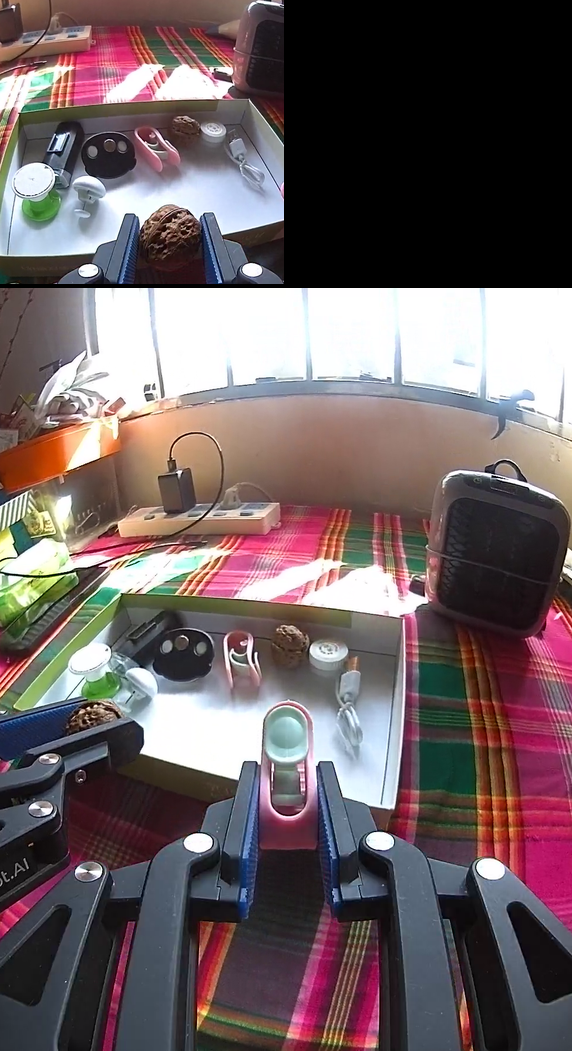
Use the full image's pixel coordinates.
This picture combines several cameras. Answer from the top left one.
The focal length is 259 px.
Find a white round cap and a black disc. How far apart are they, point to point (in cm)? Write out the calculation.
White round cap: at (213, 132), depth ≈ 24.7 cm
Black disc: at (108, 156), depth ≈ 21.5 cm
Difference across the image ≈ 9.7 cm
Depth difference = 24.7 - 21.5 = 3.2 cm
Distance = √(difference across the image² + depth difference²) = √(9.7² + 3.2²) = 10.2 cm
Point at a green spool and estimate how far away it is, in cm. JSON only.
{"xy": [37, 193], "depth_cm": 16.0}
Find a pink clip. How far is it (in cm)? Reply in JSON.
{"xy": [156, 147], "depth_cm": 23.3}
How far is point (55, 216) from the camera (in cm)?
18.4
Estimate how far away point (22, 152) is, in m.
0.221
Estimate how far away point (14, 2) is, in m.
0.425
